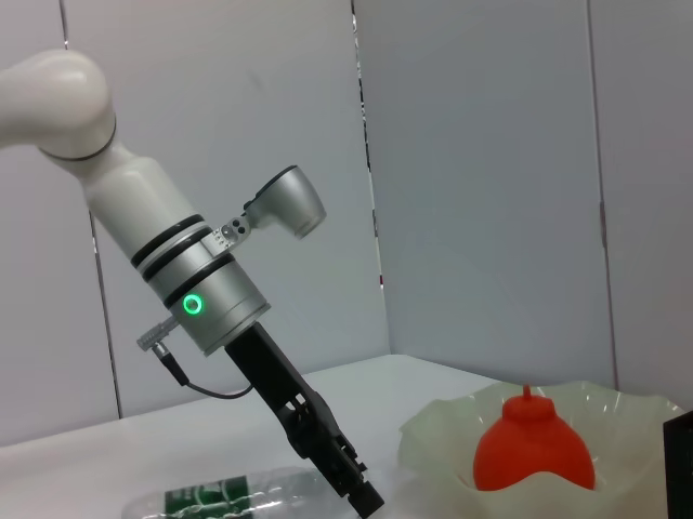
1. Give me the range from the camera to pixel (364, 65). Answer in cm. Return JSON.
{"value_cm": 99.3}
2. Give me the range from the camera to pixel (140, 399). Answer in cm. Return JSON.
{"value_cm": 85.9}
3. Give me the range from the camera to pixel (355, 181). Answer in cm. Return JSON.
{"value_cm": 100.8}
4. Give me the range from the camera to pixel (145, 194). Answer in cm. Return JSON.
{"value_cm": 46.6}
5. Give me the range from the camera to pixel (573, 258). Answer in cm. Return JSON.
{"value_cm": 71.9}
